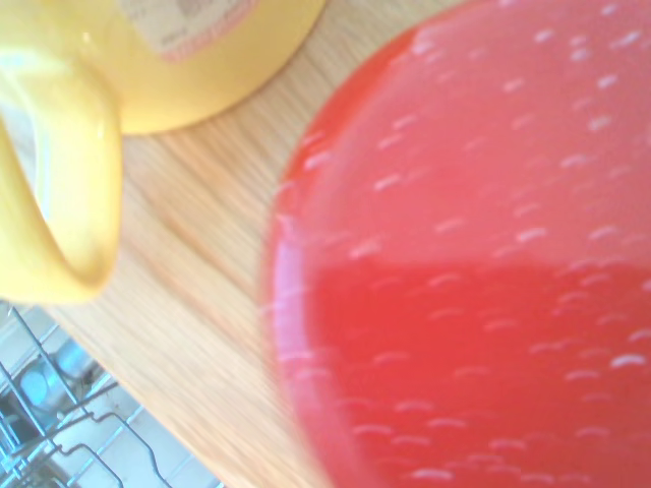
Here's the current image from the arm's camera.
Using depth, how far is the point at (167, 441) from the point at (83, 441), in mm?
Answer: 58
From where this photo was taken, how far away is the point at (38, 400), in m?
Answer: 0.438
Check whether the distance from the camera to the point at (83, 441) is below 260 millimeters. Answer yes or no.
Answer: No.
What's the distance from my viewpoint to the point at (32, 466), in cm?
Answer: 43.0
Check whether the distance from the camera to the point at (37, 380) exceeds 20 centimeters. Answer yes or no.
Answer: Yes.
